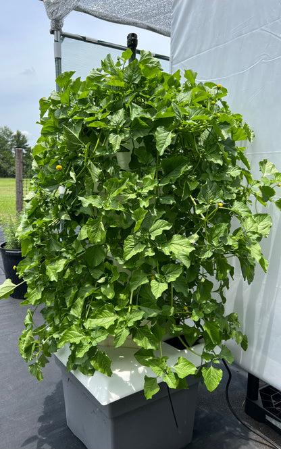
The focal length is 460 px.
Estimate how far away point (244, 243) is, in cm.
207.4
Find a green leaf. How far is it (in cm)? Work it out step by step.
Location: (103, 318)
Opposite edges: (85, 327), (115, 312)
Apparent span = sqrt((115 - 85)**2 + (327 - 312)**2) = 34 px
Real span ~ 14.0 cm
Depth = focal length * real span / apparent span = 460 * 14.0 / 34 = 189.4 cm
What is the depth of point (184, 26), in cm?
284.7
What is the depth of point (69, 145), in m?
2.042
